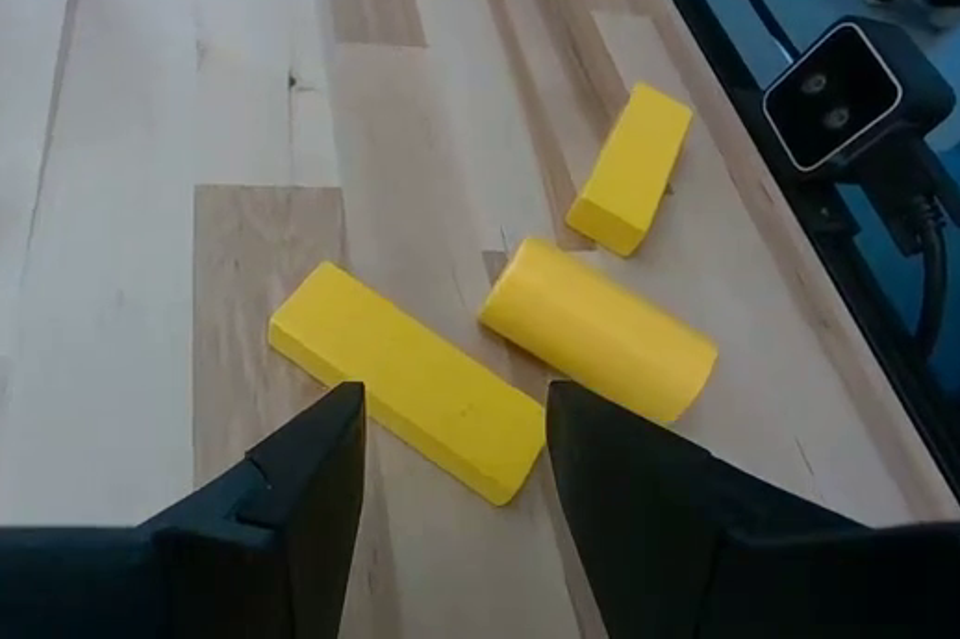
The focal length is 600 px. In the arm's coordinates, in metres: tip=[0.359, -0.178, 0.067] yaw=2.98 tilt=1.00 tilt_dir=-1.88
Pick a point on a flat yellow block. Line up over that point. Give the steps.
Flat yellow block: pixel (403, 380)
Spot straight below the gripper: (393, 506)
Offset right in the picture ≈ -0.001 m
Offset up in the picture ≈ 0.026 m
Picture right, in the arm's axes = (cos(yaw), sin(yaw)) = (cos(2.98), sin(2.98)) = (-0.987, 0.161)
Picture up, in the arm's axes = (-sin(yaw), cos(yaw)) = (-0.161, -0.987)
Move = offset right × picture right + offset up × picture up = -0.001 × (-0.987, 0.161) + 0.026 × (-0.161, -0.987) = (-0.003, -0.026) m
Target = tip + move = (0.359, -0.178) + (-0.003, -0.026) = (0.356, -0.204) m
Length of the move = √((-0.003)² + (-0.026)²) = 0.026 m
Lined up before moving (within 0.02 m)? 0.026 ≥ 0.02, so no
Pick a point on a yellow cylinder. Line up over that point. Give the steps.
Yellow cylinder: pixel (599, 330)
Spot straight below the gripper: (393, 506)
Offset right in the picture ≈ 0.049 m
Offset up in the picture ≈ 0.040 m
Picture right, in the arm's axes = (cos(yaw), sin(yaw)) = (cos(2.98), sin(2.98)) = (-0.987, 0.161)
Picture up, in the arm's axes = (-sin(yaw), cos(yaw)) = (-0.161, -0.987)
Move = offset right × picture right + offset up × picture up = 0.049 × (-0.987, 0.161) + 0.040 × (-0.161, -0.987) = (-0.055, -0.032) m
Target = tip + move = (0.359, -0.178) + (-0.055, -0.032) = (0.304, -0.210) m
Length of the move = √((-0.055)² + (-0.032)²) = 0.064 m
Lined up before moving (within 0.02 m)? 0.064 ≥ 0.02, so no
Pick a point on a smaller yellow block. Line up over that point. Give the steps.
Smaller yellow block: pixel (629, 167)
Spot straight below the gripper: (393, 506)
Offset right in the picture ≈ 0.078 m
Offset up in the picture ≈ 0.116 m
Picture right, in the arm's axes = (cos(yaw), sin(yaw)) = (cos(2.98), sin(2.98)) = (-0.987, 0.161)
Picture up, in the arm's axes = (-sin(yaw), cos(yaw)) = (-0.161, -0.987)
Move = offset right × picture right + offset up × picture up = 0.078 × (-0.987, 0.161) + 0.116 × (-0.161, -0.987) = (-0.096, -0.102) m
Target = tip + move = (0.359, -0.178) + (-0.096, -0.102) = (0.263, -0.280) m
Length of the move = √((-0.096)² + (-0.102)²) = 0.140 m
Lined up before moving (within 0.02 m)? 0.140 ≥ 0.02, so no
